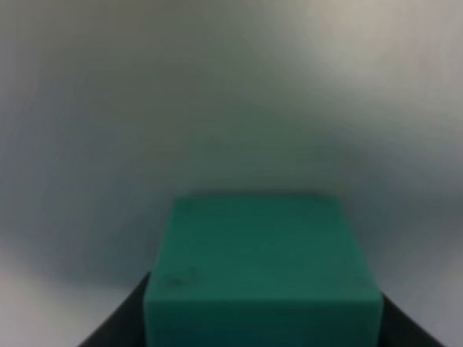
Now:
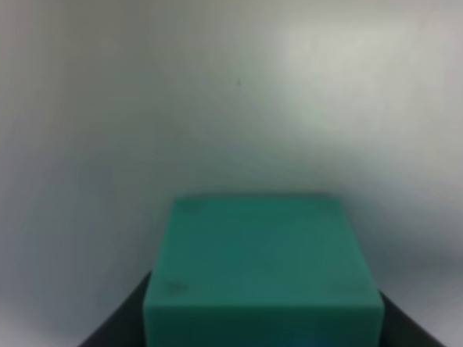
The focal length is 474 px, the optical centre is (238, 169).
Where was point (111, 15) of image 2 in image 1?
out of view
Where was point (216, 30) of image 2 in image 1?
out of view
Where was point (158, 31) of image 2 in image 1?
out of view
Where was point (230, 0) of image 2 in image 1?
out of view
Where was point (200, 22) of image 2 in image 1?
out of view
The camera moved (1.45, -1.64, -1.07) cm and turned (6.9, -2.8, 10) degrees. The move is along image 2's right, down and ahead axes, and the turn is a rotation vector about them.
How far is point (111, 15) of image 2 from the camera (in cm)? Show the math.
In image 1: out of view, so can't triangulate
Depth by eye: about 9.7 cm
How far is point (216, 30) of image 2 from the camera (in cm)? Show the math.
In image 1: out of view, so can't triangulate
Depth by eye: about 9.7 cm
